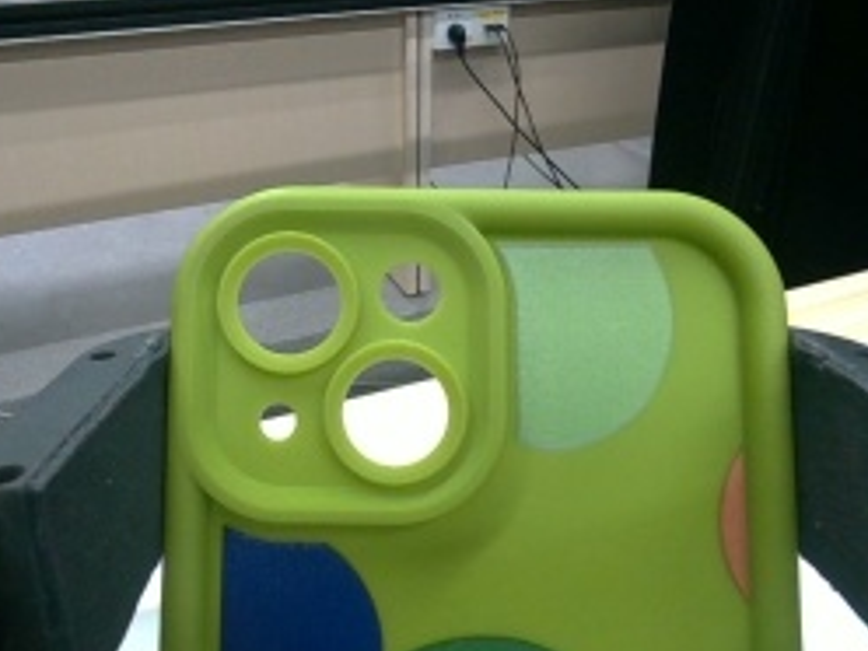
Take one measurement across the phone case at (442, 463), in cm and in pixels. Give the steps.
Actual span ≈ 7.1 cm
Opposite edges: (173, 463), (789, 463)
Span in the image = 789 − 173 = 616 px
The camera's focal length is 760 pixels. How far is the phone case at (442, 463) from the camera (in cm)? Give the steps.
Distance from the camera = focal length × actual span ÷ span in the image = 760 × 7.1 ÷ 616 = 8.8 cm
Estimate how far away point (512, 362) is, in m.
0.09
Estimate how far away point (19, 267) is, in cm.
201.9
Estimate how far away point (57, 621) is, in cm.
6.6
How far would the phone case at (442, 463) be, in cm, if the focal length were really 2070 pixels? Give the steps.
Distance from the camera = focal length × actual span ÷ span in the image = 2070 × 7.1 ÷ 616 = 23.9 cm
